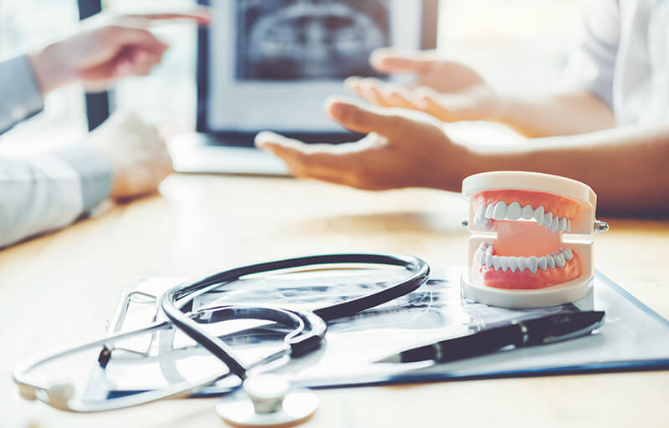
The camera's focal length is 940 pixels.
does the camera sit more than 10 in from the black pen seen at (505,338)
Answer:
yes
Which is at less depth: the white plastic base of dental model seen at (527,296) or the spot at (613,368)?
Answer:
the spot at (613,368)
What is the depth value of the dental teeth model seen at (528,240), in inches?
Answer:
roughly 21.2 in
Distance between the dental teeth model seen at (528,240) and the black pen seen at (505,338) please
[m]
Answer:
roughly 0.095 m
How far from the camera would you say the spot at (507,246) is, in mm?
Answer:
roughly 542 mm
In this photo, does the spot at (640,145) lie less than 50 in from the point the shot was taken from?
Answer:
yes
